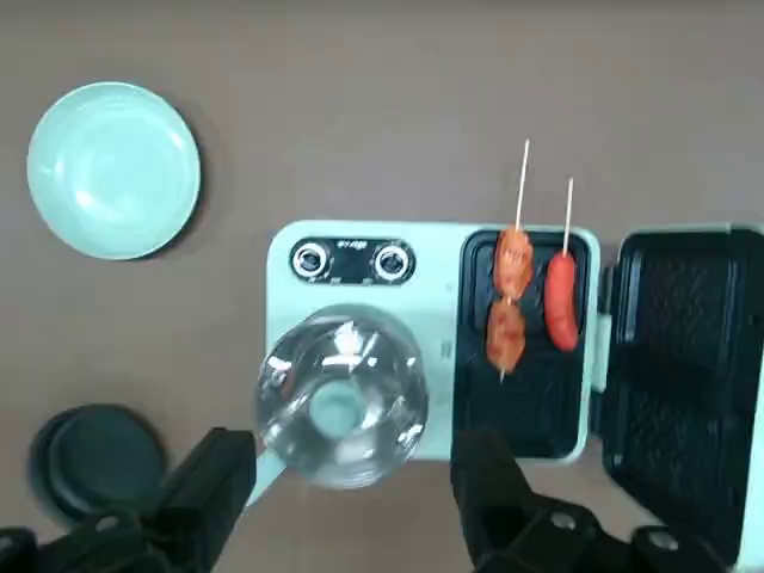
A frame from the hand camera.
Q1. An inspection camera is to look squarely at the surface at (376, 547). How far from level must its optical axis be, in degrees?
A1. roughly 90°

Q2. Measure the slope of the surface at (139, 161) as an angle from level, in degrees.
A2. roughly 1°

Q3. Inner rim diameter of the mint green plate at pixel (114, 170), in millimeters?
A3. roughly 188 millimeters

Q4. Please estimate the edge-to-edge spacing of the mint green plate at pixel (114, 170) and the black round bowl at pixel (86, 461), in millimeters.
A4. roughly 179 millimeters

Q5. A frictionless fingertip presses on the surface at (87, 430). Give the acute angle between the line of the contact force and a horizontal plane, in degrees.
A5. roughly 84°

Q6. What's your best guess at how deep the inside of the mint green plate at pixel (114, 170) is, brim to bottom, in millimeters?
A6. roughly 16 millimeters

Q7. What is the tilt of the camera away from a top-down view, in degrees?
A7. roughly 5°

